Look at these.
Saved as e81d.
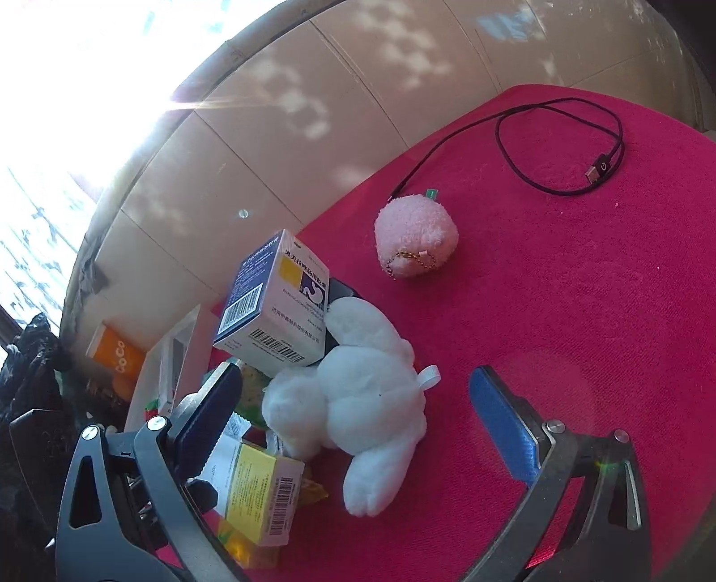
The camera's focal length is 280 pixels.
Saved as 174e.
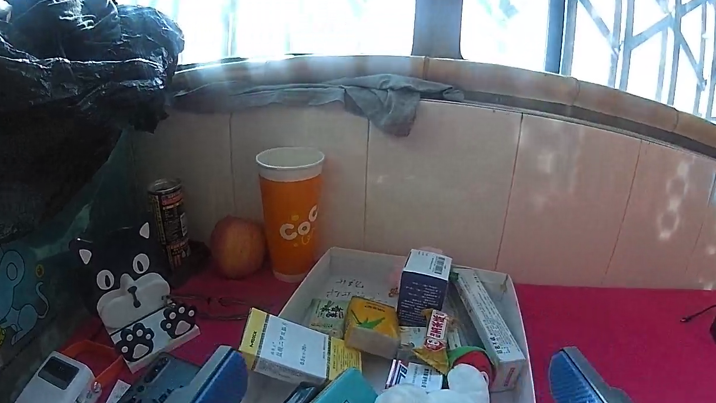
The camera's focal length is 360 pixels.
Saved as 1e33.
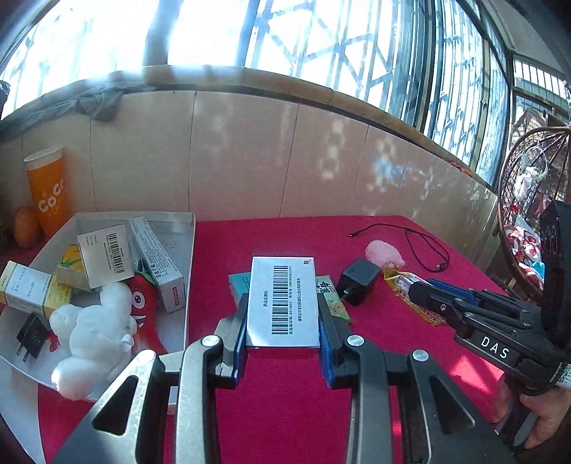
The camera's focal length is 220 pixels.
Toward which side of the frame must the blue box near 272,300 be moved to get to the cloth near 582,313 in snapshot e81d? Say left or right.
right

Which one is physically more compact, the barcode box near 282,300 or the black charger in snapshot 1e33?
the barcode box

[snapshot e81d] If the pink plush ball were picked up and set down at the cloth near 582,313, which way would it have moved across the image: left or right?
right

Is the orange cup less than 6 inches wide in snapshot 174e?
yep

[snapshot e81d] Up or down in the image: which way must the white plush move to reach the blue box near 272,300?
up

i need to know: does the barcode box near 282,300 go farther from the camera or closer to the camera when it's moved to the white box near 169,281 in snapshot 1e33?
farther

